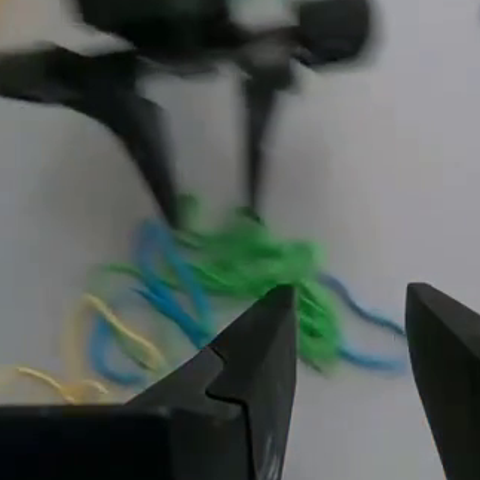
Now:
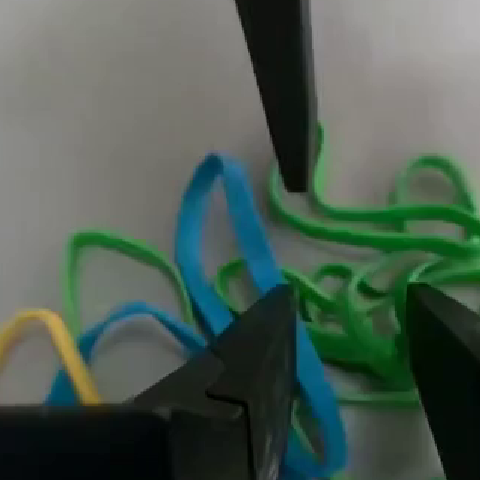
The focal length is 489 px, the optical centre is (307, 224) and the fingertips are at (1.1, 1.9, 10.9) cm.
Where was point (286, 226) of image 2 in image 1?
[184, 247]
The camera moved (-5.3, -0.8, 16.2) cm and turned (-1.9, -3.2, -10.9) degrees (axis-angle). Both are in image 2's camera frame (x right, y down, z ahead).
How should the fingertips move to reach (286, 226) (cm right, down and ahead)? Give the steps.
Match in image 1: (184, 247)
Lens distortion: small
Without the rotation = (184, 247) rotated by (1.9, 3.2, 10.9) degrees = (212, 210)
Disparity in x = 212 − 286 = -74 px
Pixels from centre = 212 − 307 = -95 px
Depth = (focal length × move right − pixels from centre × move ahead) ÷ disparity = (489 × (-5.3) − (-95) × 16.2) ÷ (-74) = (-2591.7 − (-1539)) ÷ (-74) = -1052.7 ÷ (-74) = 14.2 cm
Right of the camera = (x − centre x) × depth ÷ focal length = (286 − 307) × 14.2 ÷ 489 = -0.6 cm
Down from the camera = (y − centre y) × depth ÷ focal length = (226 − 224) × 14.2 ÷ 489 = 0.1 cm
Offset = (right, down, depth) − fingertips = (-0.6, 0.1, 14.2) − (1.1, 1.9, 10.9) = (-1.7, -1.8, 3.3) cm
Is that point where the fingertips would close? no
